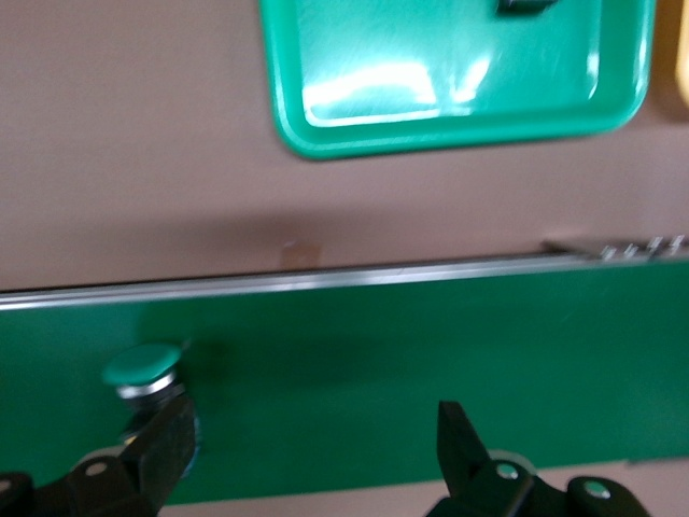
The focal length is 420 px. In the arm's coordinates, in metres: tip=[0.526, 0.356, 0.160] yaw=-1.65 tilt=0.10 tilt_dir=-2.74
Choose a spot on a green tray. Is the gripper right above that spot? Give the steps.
Green tray: pixel (374, 75)
Going straight down, the gripper lands at: (321, 326)
Error right in the picture: about 0.041 m
Error up in the picture: about 0.159 m
Picture right, in the arm's axes = (cos(yaw), sin(yaw)) = (cos(-1.65), sin(-1.65)) = (-0.079, -0.997)
Picture up, in the arm's axes = (-sin(yaw), cos(yaw)) = (0.997, -0.079)
Move = error right * picture right + error up * picture up = 0.041 * (-0.079, -0.997) + 0.159 * (0.997, -0.079) = (0.155, -0.053) m
New position = tip + move = (0.526, 0.356) + (0.155, -0.053) = (0.681, 0.303) m
Distance to move = sqrt(0.155^2 + (-0.053)^2) = 0.164 m
Lined up (within 0.02 m)? 0.164 >= 0.02, so no
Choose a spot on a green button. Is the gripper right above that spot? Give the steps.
Green button: pixel (140, 365)
Going straight down, the gripper lands at: (321, 326)
Error right in the picture: about -0.103 m
Error up in the picture: about -0.014 m
Picture right, in the arm's axes = (cos(yaw), sin(yaw)) = (cos(-1.65), sin(-1.65)) = (-0.079, -0.997)
Picture up, in the arm's axes = (-sin(yaw), cos(yaw)) = (0.997, -0.079)
Move = error right * picture right + error up * picture up = -0.103 * (-0.079, -0.997) + (-0.014) * (0.997, -0.079) = (-0.006, 0.104) m
New position = tip + move = (0.526, 0.356) + (-0.006, 0.104) = (0.520, 0.460) m
Distance to move = sqrt((-0.006)^2 + 0.104^2) = 0.104 m
Lined up (within 0.02 m)? 0.104 >= 0.02, so no
